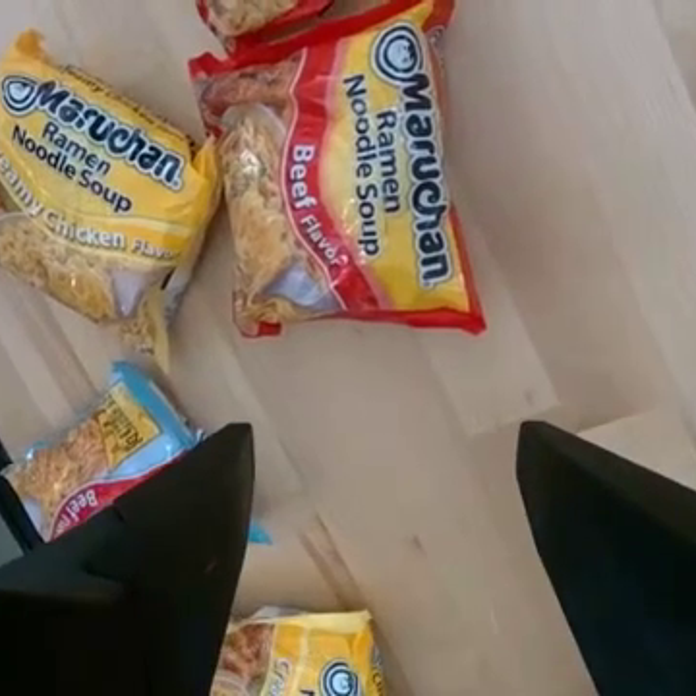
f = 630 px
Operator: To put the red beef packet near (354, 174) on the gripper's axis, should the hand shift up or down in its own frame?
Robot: Up
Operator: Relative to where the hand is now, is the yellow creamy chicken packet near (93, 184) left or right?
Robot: Left
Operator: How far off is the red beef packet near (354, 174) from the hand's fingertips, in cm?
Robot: About 15.6 centimetres
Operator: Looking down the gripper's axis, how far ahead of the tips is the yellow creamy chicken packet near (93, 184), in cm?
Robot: About 19.2 centimetres
